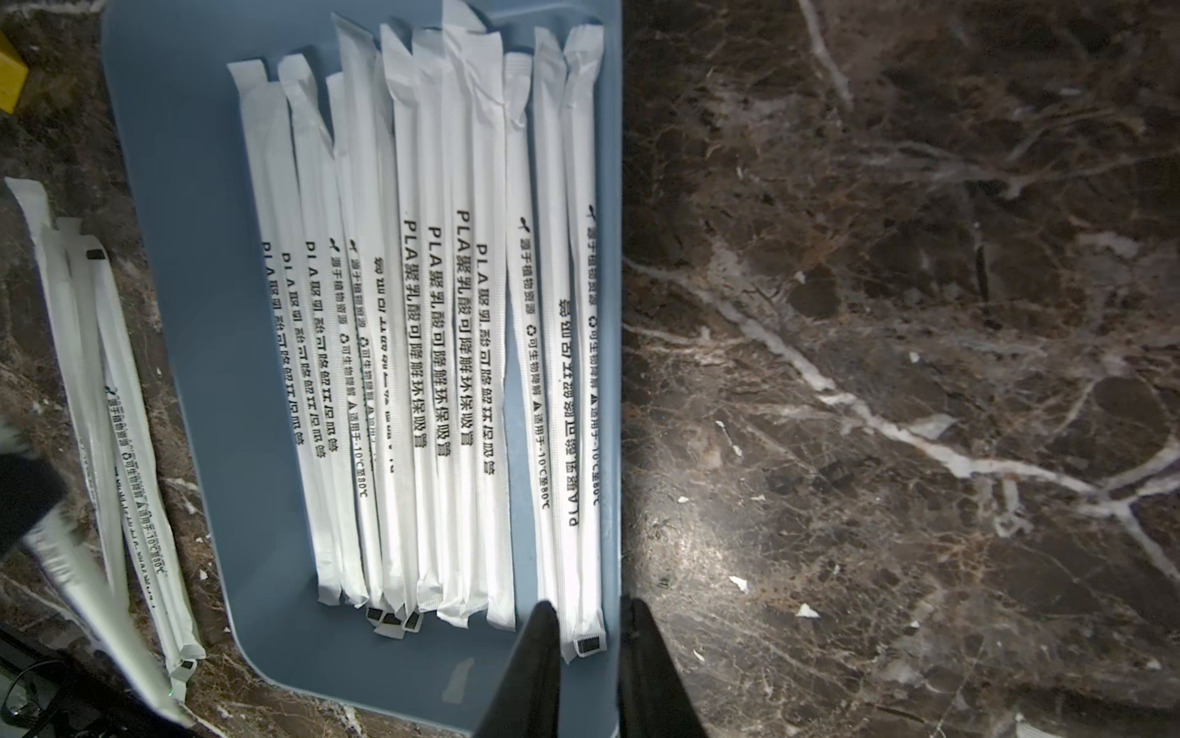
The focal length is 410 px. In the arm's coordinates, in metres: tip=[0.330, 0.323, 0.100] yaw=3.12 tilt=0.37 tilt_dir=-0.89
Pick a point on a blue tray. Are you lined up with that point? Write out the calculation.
Blue tray: pixel (428, 678)
Going straight down, the gripper lands at: (636, 468)
Error right in the picture ≈ -0.091 m
Error up in the picture ≈ -0.097 m
Picture right, in the arm's axes = (cos(yaw), sin(yaw)) = (cos(3.12), sin(3.12)) = (-1.000, 0.022)
Picture up, in the arm's axes = (-sin(yaw), cos(yaw)) = (-0.022, -1.000)
Move = error right · picture right + error up · picture up = -0.091 · (-1.000, 0.022) + (-0.097) · (-0.022, -1.000) = (0.093, 0.095) m
Goal = tip + move = (0.330, 0.323) + (0.093, 0.095) = (0.423, 0.418) m
Length of the move = √(0.093² + 0.095²) = 0.133 m
Lined up (within 0.02 m)? 0.133 ≥ 0.02, so no
